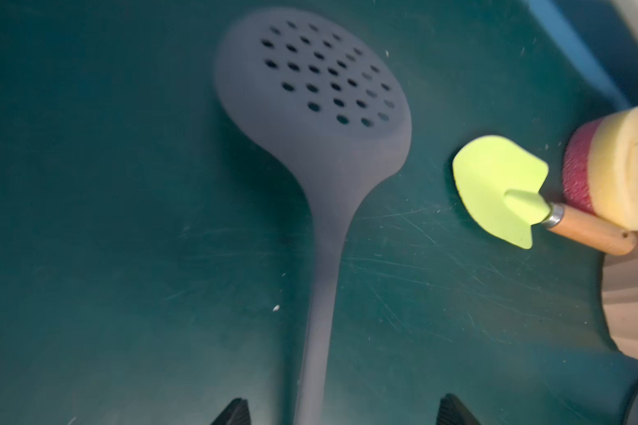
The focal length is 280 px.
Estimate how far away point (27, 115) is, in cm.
11.8
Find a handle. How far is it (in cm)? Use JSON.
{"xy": [568, 222], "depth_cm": 22.8}
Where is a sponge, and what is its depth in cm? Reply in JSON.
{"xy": [615, 171], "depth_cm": 22.5}
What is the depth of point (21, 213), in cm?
11.7
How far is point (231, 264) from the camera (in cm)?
14.8
